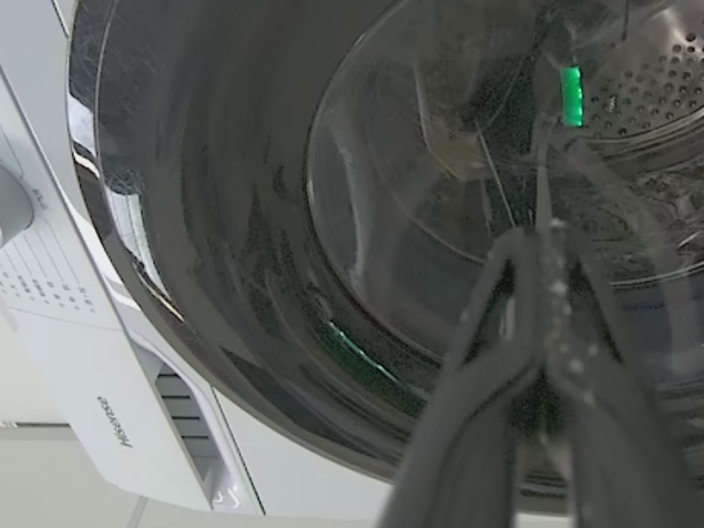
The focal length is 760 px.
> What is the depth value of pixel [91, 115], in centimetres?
33.8 cm
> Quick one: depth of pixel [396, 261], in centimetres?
42.1 cm
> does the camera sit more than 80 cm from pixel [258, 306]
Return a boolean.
False
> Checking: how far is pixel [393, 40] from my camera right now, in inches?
13.1 in
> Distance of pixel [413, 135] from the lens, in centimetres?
37.5 cm
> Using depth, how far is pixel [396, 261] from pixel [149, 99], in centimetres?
15.7 cm
